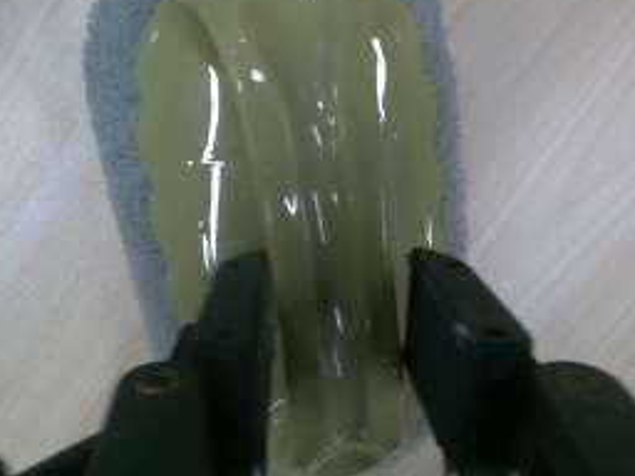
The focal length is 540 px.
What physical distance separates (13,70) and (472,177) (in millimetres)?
120

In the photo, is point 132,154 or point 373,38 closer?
point 373,38

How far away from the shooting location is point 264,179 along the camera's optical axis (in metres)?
0.093

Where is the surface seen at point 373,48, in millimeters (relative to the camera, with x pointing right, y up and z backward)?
(10, 33, -97)

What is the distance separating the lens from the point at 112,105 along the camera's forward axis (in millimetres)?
129

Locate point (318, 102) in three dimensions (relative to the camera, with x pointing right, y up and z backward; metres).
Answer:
(0.000, 0.023, -0.092)

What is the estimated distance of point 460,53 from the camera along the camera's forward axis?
0.143 metres

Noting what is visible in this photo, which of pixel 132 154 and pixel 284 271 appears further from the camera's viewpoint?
pixel 132 154

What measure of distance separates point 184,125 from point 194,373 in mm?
50

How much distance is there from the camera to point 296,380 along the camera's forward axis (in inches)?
3.79

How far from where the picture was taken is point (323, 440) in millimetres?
98

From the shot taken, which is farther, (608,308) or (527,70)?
(608,308)

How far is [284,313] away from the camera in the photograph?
95 millimetres

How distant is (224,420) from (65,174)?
0.086 m

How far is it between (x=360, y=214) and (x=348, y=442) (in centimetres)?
4.2

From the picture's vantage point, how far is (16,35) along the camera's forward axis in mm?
122

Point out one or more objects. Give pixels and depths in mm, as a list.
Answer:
- scrubber (308, 125): 92 mm

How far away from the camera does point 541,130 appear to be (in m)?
0.153
